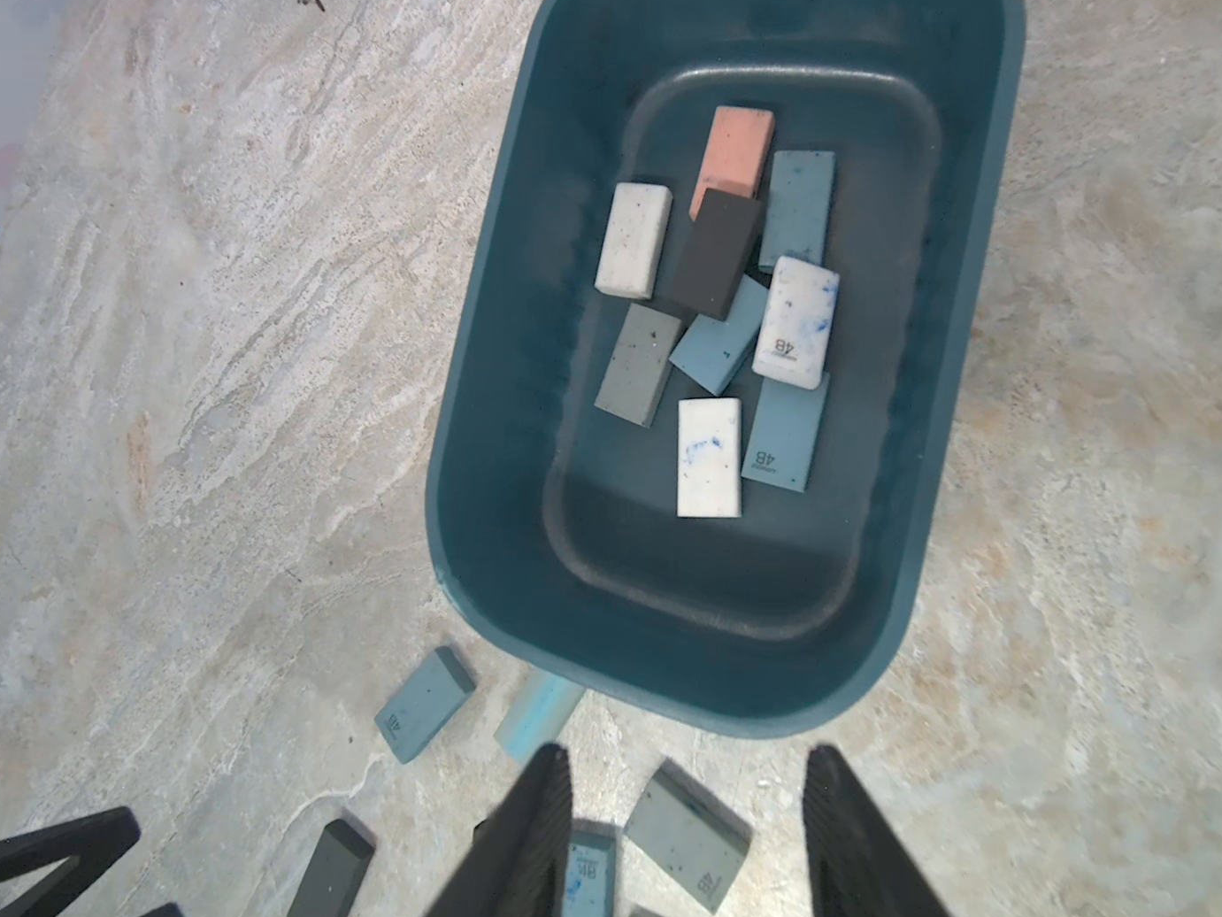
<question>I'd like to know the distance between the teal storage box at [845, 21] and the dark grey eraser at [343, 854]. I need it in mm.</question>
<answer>391 millimetres.</answer>
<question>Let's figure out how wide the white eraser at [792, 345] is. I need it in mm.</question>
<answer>25 millimetres.</answer>
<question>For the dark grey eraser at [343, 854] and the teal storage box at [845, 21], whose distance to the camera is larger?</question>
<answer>The dark grey eraser.</answer>
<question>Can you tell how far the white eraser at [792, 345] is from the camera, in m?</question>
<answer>0.219 metres.</answer>
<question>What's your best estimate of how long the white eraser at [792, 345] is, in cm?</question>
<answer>4.6 centimetres.</answer>
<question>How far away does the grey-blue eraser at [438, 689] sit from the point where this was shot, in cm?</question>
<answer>26.3 centimetres.</answer>
